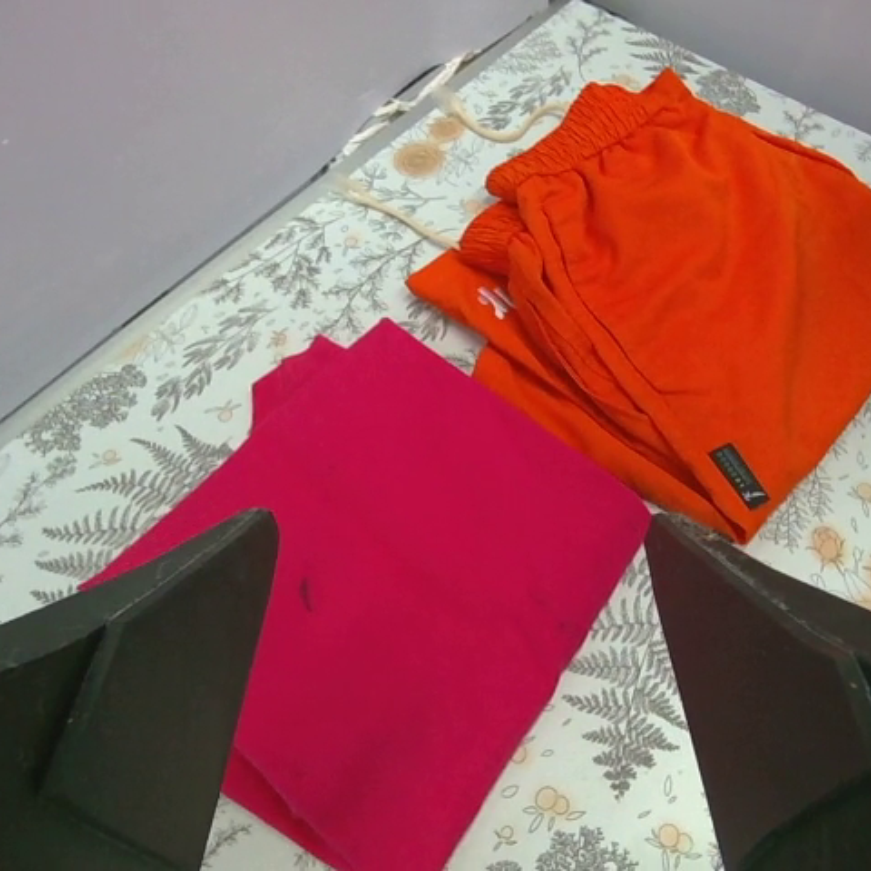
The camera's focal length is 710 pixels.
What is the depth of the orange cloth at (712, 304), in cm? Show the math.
Physical size ≈ 28.3 cm
Opposite edges: (511, 159), (858, 410)
Size in pixels = √((858 - 511)² + (410 - 159)²) = 428 px
Distance = focal length · physical size / size in pixels = 710 · 28.3 / 428 = 46.9 cm
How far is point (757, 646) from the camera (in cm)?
9.4
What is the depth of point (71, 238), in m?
0.436
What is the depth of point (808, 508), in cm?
41.4
